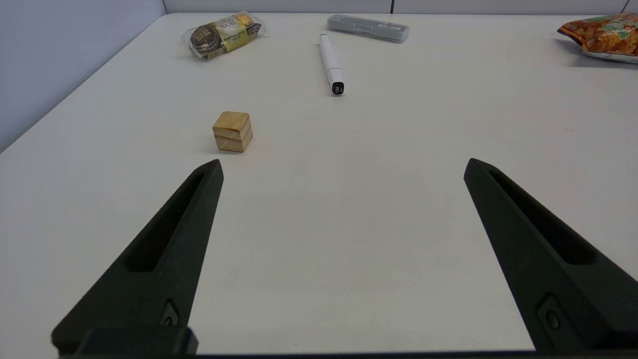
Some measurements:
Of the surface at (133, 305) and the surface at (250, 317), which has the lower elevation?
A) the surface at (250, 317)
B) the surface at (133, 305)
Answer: A
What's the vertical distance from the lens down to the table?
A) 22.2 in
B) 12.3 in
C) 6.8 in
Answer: C
